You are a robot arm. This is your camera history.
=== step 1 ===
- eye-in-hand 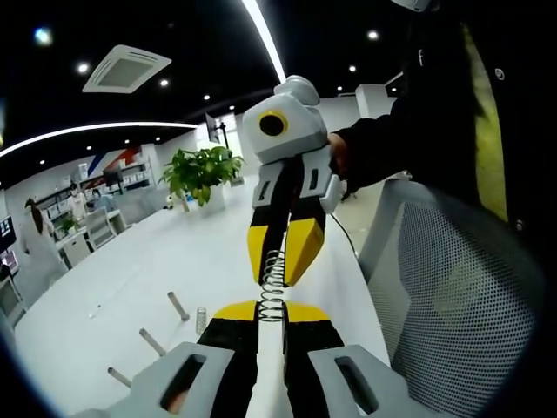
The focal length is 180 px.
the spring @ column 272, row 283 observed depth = 4.9 inches
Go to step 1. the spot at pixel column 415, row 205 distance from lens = 8.2 inches
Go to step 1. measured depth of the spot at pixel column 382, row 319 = 8.4 inches
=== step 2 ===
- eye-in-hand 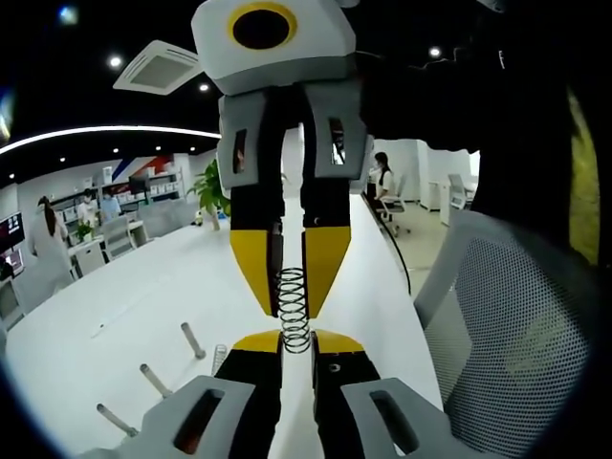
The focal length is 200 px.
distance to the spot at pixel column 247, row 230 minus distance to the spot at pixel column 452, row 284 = -5.0 inches
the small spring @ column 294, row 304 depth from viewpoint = 4.0 inches
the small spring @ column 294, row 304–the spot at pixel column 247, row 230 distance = 1.8 inches
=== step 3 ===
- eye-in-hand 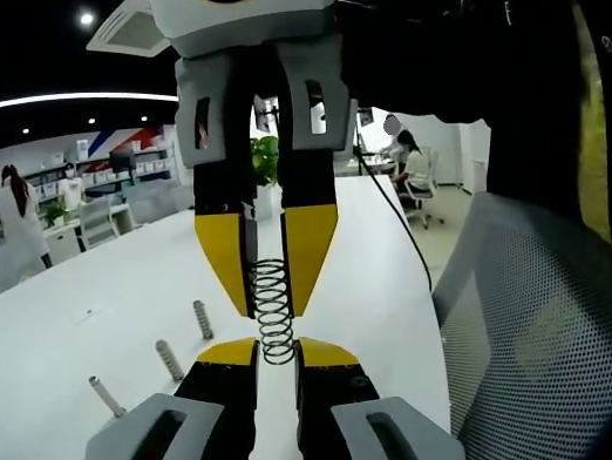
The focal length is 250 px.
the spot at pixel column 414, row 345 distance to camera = 9.7 inches
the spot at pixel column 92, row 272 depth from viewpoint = 20.7 inches
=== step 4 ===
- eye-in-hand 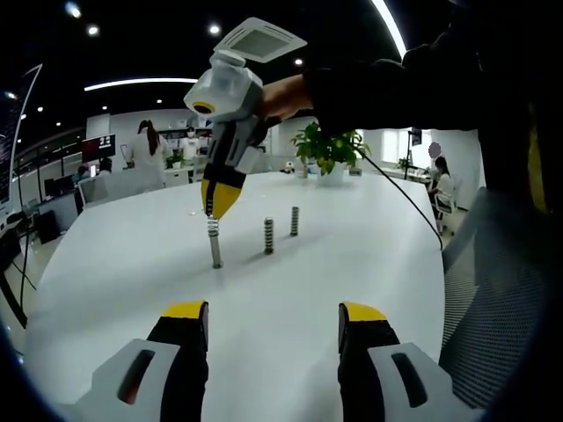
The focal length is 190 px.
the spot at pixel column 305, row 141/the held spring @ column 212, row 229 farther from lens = the spot at pixel column 305, row 141
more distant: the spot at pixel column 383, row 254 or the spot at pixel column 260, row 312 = the spot at pixel column 383, row 254
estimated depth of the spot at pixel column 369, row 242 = 12.9 inches
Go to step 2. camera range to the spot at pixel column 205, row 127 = 174.0 inches
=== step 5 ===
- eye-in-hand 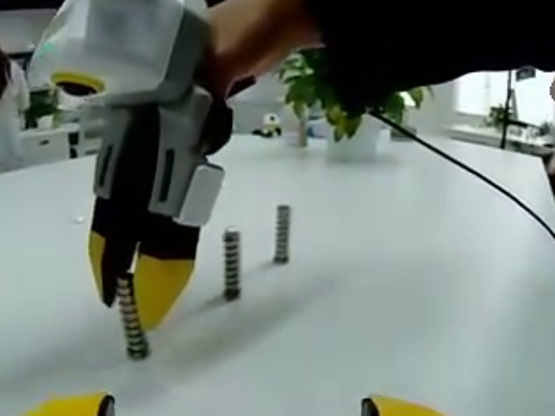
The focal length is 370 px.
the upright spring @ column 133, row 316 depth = 8.1 inches
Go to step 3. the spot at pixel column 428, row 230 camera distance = 116.0 inches
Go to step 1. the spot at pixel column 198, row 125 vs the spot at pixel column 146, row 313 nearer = the spot at pixel column 146, row 313
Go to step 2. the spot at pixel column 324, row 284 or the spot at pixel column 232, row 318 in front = the spot at pixel column 324, row 284
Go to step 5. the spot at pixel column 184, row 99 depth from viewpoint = 6.9 inches
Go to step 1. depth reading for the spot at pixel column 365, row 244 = 12.5 inches
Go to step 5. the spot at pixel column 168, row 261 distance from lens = 7.3 inches
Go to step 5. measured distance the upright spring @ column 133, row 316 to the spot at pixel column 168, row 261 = 2.0 inches
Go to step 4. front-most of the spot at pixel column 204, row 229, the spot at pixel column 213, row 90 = the spot at pixel column 213, row 90
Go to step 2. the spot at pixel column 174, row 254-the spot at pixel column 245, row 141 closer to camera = the spot at pixel column 245, row 141
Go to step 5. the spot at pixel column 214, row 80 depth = 7.1 inches
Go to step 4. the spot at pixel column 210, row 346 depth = 5.2 inches
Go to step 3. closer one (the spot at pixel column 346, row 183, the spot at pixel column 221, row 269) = the spot at pixel column 221, row 269
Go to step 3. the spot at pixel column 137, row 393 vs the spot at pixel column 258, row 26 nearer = the spot at pixel column 258, row 26
